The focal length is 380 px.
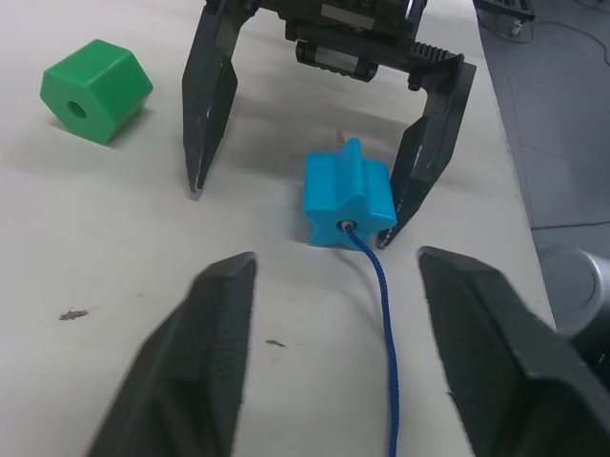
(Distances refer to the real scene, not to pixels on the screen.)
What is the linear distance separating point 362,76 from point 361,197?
68 millimetres

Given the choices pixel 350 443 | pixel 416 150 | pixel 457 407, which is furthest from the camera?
pixel 416 150

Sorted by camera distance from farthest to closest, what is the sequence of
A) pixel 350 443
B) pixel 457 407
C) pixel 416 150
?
1. pixel 416 150
2. pixel 350 443
3. pixel 457 407

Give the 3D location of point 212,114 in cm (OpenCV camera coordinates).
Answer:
(-3.6, -4.3, 14.3)

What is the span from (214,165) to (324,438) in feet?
0.376

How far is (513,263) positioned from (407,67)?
3.75 inches

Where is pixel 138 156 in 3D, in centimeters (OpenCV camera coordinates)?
(-7.2, -3.1, 16.1)

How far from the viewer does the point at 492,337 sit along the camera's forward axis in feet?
0.203

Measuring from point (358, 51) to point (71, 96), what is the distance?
4.49 inches

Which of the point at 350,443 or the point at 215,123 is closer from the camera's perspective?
the point at 350,443

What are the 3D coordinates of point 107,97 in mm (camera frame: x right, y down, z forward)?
(-78, -51, 145)

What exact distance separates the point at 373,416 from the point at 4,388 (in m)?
0.107

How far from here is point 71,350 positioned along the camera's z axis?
0.113 meters

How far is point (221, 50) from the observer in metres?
0.145

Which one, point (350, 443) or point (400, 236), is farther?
point (400, 236)

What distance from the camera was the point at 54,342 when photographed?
0.113 meters

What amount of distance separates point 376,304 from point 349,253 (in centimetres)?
2.3

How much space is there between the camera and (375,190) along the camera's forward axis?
0.136 metres

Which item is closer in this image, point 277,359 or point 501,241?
point 277,359

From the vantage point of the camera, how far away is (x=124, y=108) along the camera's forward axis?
15.4 cm

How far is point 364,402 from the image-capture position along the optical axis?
117mm

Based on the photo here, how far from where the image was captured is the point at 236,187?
0.160 m

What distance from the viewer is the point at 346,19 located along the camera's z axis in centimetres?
13.7
